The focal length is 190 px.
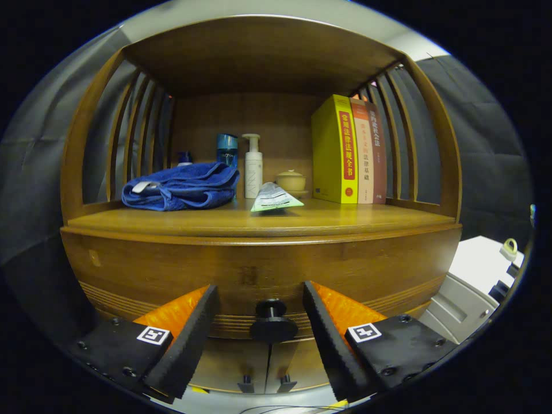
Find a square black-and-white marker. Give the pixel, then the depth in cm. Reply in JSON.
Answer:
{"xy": [153, 335], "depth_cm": 5.3}

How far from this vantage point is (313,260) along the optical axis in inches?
5.72

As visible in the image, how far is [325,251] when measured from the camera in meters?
0.15

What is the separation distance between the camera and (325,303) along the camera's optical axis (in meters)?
0.11

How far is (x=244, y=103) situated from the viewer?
1.560ft

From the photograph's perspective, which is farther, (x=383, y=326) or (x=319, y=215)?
(x=319, y=215)

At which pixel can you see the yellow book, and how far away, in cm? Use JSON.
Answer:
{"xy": [333, 150], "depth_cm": 37.7}

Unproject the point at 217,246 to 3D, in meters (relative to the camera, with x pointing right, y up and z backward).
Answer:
(-0.044, -0.035, -0.135)

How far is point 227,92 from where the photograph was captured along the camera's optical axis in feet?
1.51

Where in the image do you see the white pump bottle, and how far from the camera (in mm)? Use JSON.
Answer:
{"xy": [252, 169], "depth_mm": 452}

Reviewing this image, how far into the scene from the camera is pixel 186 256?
0.13 meters

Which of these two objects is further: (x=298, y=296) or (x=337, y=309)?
(x=298, y=296)

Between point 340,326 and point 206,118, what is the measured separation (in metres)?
0.58

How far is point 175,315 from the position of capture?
8.5 centimetres

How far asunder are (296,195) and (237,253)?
32.3 centimetres

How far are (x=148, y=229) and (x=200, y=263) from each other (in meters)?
0.06

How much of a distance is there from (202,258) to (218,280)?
2.6 cm

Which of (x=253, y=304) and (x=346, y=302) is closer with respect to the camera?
(x=346, y=302)

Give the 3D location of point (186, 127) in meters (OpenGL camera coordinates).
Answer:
(-0.255, 0.271, -0.458)

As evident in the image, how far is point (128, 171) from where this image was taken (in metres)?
0.27
